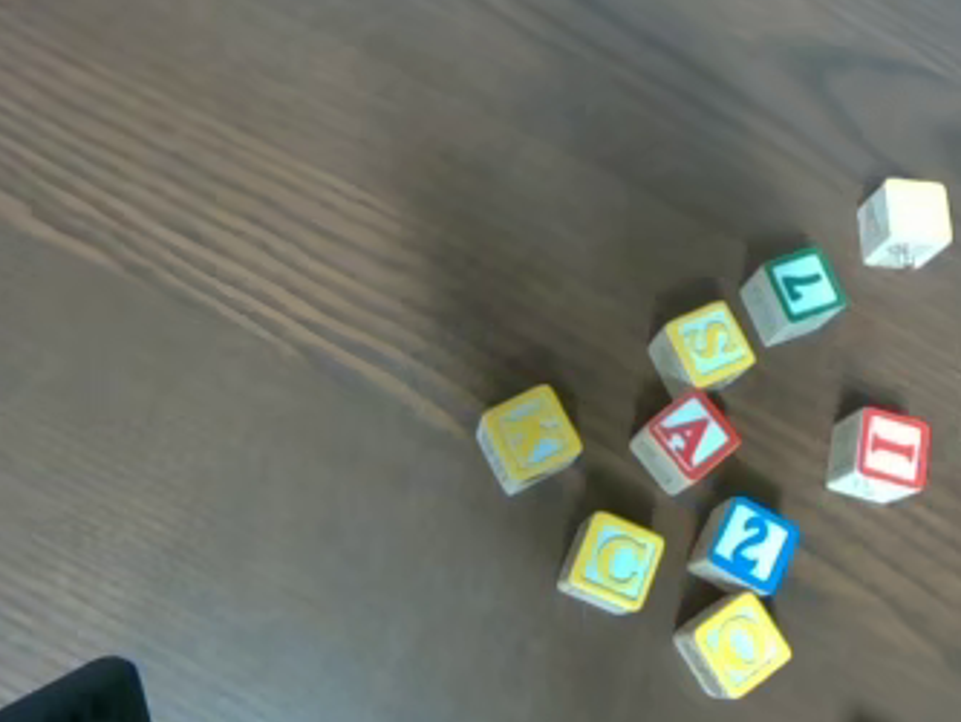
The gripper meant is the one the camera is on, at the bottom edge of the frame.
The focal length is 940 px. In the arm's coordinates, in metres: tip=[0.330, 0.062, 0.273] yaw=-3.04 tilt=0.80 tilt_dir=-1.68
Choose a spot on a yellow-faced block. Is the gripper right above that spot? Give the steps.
Yellow-faced block: at (616, 558)
Going straight down, the gripper lands at: (431, 702)
Gap right in the image ~ 0.064 m
Gap up in the image ~ 0.053 m
Image right, in the arm's axes = (cos(yaw), sin(yaw)) = (cos(-3.04), sin(-3.04)) = (-0.995, -0.101)
Image up, in the arm's axes = (-sin(yaw), cos(yaw)) = (0.101, -0.995)
Move = gap right * image right + gap up * image up = 0.064 * (-0.995, -0.101) + 0.053 * (0.101, -0.995) = (-0.058, -0.059) m
Goal = tip + move = (0.330, 0.062) + (-0.058, -0.059) = (0.272, 0.003) m
Length of the move = sqrt((-0.058)**2 + (-0.059)**2) = 0.083 m
Lined up (within 0.02 m)? 0.083 >= 0.02, so no
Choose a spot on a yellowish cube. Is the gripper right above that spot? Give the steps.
Yellowish cube: at (523, 428)
Going straight down, the gripper lands at: (431, 702)
Gap right in the image ~ 0.027 m
Gap up in the image ~ 0.101 m
Image right, in the arm's axes = (cos(yaw), sin(yaw)) = (cos(-3.04), sin(-3.04)) = (-0.995, -0.101)
Image up, in the arm's axes = (-sin(yaw), cos(yaw)) = (0.101, -0.995)
Move = gap right * image right + gap up * image up = 0.027 * (-0.995, -0.101) + 0.101 * (0.101, -0.995) = (-0.017, -0.103) m
Goal = tip + move = (0.330, 0.062) + (-0.017, -0.103) = (0.313, -0.041) m
Length of the move = sqrt((-0.017)**2 + (-0.103)**2) = 0.104 m
Lined up (within 0.02 m)? 0.104 >= 0.02, so no
